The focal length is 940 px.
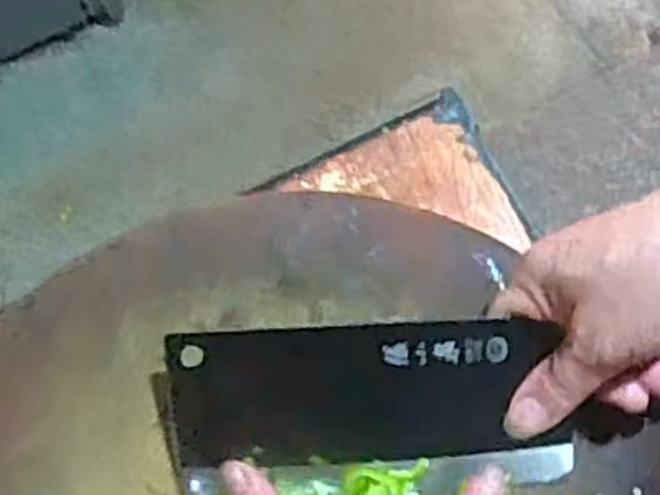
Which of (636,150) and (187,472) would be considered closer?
(187,472)

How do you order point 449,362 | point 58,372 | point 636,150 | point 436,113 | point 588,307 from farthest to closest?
point 636,150 > point 436,113 > point 58,372 > point 449,362 > point 588,307

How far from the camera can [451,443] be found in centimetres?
41.7

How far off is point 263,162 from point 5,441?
3.184 feet

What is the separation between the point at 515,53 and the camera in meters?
1.44

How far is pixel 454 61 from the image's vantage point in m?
1.44

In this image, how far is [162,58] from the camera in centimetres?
143.7

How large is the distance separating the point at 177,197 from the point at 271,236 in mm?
943

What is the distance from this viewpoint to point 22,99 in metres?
1.46

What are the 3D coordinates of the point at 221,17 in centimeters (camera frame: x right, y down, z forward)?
(-15.3, -33.3, 143.3)

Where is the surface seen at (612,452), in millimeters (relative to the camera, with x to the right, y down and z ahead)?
(131, 95, 420)

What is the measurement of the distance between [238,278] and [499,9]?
1.13m

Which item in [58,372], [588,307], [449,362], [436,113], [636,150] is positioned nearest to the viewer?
[588,307]

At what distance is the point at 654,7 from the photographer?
1451mm

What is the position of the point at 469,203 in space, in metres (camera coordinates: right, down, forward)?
(0.076, -0.024, 0.507)

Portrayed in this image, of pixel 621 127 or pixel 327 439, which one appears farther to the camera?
pixel 621 127

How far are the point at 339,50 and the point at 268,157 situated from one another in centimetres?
19.9

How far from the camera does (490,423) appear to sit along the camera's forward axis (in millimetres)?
412

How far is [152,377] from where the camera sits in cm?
44.8

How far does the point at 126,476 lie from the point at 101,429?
2.5 centimetres

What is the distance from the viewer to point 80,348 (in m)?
0.46

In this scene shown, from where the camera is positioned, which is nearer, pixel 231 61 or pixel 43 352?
pixel 43 352

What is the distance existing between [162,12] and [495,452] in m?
1.15
